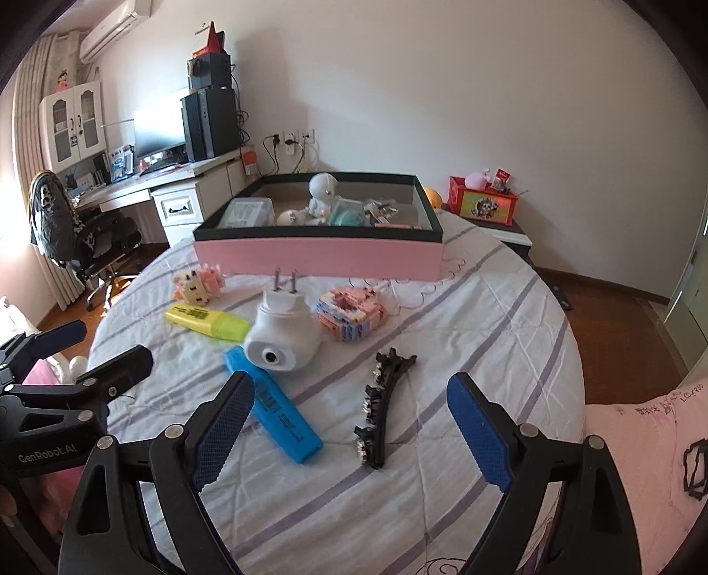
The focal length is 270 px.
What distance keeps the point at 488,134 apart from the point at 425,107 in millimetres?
351

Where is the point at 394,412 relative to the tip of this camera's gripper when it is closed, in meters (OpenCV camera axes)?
(0.029, 0.035, 0.039)

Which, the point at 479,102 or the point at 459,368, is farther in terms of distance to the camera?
the point at 479,102

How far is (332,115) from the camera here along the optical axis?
45.39 inches

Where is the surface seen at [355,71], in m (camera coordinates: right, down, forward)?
(0.031, -1.142, 0.987)

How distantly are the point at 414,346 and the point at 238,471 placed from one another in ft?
0.517

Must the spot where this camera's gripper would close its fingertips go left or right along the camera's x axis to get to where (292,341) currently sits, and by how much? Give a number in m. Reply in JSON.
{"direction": "left", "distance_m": 0.038}

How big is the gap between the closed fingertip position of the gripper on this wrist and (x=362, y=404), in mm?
55

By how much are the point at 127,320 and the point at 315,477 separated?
0.264 m

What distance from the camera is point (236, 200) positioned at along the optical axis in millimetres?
323

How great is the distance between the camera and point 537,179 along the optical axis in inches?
45.03

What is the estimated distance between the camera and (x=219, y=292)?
0.860 ft

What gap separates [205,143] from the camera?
1000mm

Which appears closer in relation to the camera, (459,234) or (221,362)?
(221,362)

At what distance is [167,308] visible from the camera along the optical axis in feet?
0.818

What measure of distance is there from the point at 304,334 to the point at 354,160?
4.447 feet

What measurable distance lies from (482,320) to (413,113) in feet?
4.267

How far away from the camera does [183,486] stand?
1.86 inches

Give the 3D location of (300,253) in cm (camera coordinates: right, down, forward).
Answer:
(-5.0, -5.1, 27.5)

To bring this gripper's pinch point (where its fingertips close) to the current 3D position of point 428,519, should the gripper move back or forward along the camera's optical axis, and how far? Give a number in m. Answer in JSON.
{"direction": "back", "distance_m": 0.020}

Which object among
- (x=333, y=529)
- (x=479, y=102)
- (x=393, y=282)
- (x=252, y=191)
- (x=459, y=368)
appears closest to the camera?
(x=333, y=529)

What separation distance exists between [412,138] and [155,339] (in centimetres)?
138.9

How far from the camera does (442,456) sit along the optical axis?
0.140 metres

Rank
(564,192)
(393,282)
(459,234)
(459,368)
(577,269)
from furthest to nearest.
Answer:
(577,269), (564,192), (459,234), (393,282), (459,368)

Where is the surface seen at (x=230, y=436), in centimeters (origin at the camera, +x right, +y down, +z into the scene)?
(-4.3, 4.8, 8.4)

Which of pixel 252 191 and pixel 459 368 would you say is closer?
pixel 459 368

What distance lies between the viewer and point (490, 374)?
0.183 metres
